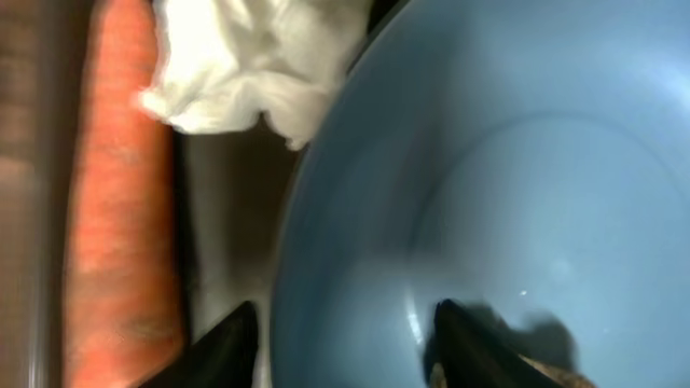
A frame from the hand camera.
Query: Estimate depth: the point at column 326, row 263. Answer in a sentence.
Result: The distance between the lens and the point at column 326, row 263 is 110 millimeters.
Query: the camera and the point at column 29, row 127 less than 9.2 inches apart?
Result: Yes.
